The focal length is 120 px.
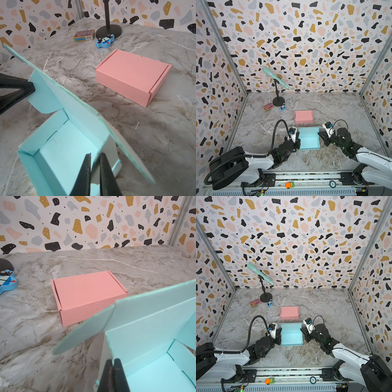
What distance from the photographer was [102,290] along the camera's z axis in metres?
0.29

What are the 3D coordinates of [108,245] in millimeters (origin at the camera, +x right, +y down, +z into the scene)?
(58, -226, 627)

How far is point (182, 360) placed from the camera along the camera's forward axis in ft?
0.63

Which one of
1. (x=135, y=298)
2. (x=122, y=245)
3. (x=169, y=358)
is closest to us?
(x=135, y=298)

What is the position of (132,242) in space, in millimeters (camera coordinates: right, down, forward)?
(187, -260, 657)

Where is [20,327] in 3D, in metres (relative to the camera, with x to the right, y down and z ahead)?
(-0.147, 0.060, 0.260)

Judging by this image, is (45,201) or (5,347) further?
(45,201)

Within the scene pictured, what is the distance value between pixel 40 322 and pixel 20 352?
59mm

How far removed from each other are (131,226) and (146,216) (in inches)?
3.43

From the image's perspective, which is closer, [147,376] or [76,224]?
[147,376]

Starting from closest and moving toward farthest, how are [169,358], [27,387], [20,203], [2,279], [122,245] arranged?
[27,387]
[169,358]
[2,279]
[20,203]
[122,245]

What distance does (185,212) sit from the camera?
0.63 metres

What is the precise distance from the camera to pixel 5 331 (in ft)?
0.83

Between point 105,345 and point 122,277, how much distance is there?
322 millimetres

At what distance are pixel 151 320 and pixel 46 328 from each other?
0.21m

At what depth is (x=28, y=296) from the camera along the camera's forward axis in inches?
12.80

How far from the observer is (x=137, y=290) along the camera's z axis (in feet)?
1.19

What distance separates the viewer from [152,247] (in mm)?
632

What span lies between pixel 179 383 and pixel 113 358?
0.17 meters

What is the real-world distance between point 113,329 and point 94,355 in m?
0.14

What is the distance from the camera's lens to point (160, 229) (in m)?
0.67

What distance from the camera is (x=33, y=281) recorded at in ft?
1.21
